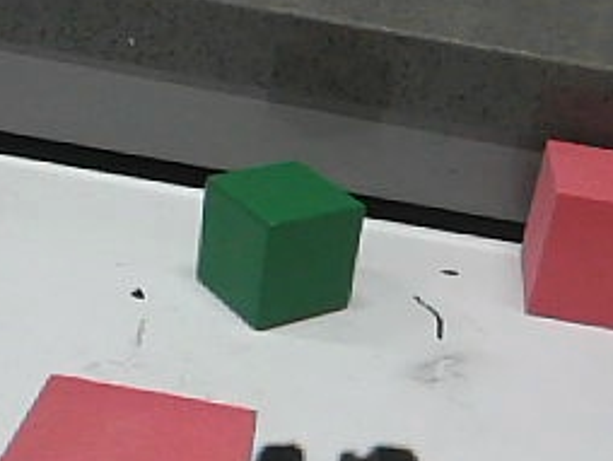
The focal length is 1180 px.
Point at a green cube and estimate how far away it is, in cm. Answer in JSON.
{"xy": [281, 225], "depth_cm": 45.6}
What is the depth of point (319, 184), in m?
0.49
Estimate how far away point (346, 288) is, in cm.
49.4
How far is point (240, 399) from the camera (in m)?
0.43
